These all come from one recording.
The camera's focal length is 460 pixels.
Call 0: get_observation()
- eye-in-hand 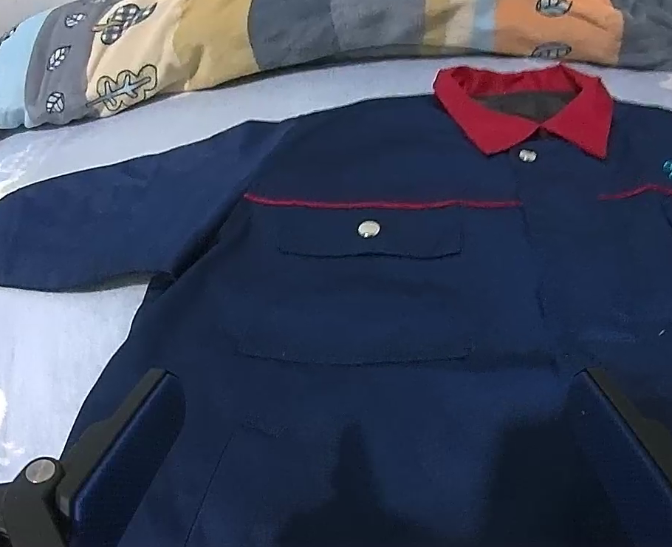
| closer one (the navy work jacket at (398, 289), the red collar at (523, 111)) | navy work jacket |
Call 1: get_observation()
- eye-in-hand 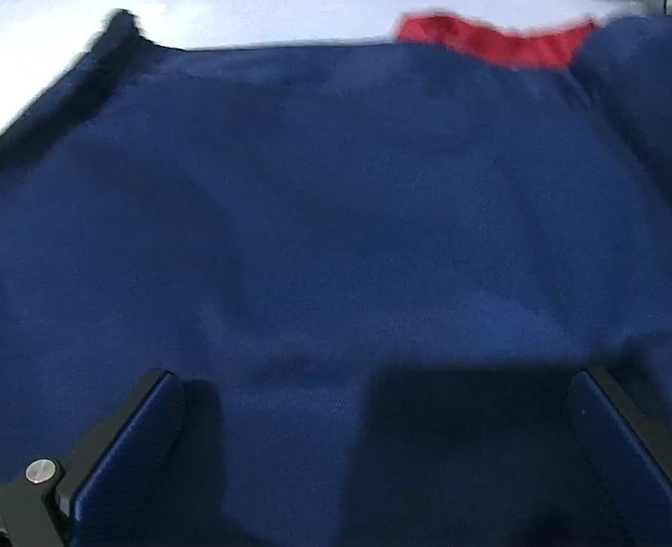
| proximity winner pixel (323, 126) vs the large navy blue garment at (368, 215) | large navy blue garment at (368, 215) |
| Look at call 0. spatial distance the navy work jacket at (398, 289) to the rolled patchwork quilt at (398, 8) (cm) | 39 |
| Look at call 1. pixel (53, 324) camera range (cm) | 13 |
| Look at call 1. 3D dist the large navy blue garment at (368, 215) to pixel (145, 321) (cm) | 8 |
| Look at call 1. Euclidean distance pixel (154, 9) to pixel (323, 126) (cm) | 28 |
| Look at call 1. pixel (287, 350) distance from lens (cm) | 13 |
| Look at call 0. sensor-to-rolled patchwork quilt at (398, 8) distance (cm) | 47 |
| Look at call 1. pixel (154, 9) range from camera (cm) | 34 |
